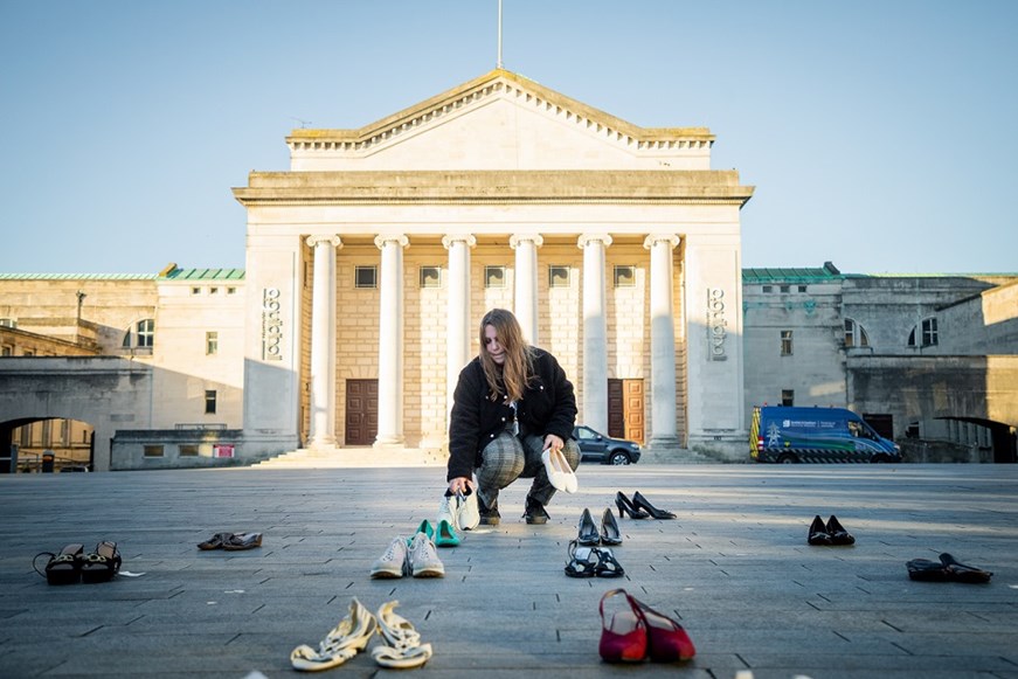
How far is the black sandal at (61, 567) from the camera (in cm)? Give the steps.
Edges: (32, 563), (83, 563)
True span across the line of sight ≈ 34.4 cm
Span in the image = 83 - 32 = 51 px
Focal length ≈ 900 px
Distance from the camera = focal length · true span / span in the image = 900 · 34.4 / 51 = 607.1 cm
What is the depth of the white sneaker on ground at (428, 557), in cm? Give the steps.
Edges: (423, 532), (423, 578)
True span across the line of sight ≈ 30.9 cm
Span in the image = 578 - 532 = 46 px
Distance from the camera = focal length · true span / span in the image = 900 · 30.9 / 46 = 604.6 cm
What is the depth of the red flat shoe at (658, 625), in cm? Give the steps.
Edges: (631, 596), (653, 662)
True span across the line of sight ≈ 29.7 cm
Span in the image = √((653 - 631)² + (662 - 596)²) = 70 px
Distance from the camera = focal length · true span / span in the image = 900 · 29.7 / 70 = 381.9 cm
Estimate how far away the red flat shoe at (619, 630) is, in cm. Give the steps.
Edges: (622, 588), (622, 663)
True span across the line of sight ≈ 32.0 cm
Span in the image = 663 - 588 = 75 px
Distance from the camera = focal length · true span / span in the image = 900 · 32.0 / 75 = 384.0 cm
